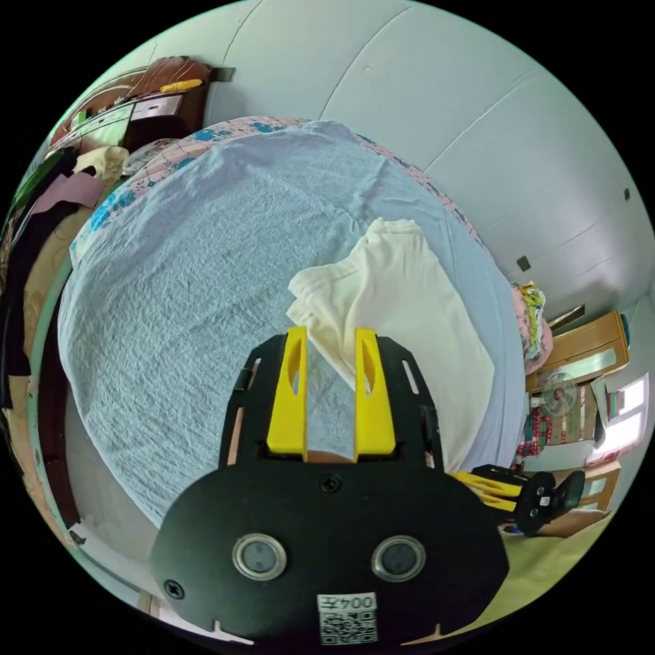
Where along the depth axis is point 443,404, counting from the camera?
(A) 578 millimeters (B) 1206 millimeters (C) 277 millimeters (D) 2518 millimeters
(C)
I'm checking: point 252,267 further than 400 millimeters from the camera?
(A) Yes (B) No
(B)
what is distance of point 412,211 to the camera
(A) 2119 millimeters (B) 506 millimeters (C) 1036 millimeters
(B)
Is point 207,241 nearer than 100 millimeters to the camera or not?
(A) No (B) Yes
(A)
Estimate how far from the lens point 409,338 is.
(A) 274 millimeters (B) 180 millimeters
(A)
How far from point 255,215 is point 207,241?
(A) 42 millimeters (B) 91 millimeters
(B)
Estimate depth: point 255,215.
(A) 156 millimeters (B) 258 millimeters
(B)
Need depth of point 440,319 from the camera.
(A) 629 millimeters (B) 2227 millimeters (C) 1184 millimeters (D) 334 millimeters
(D)
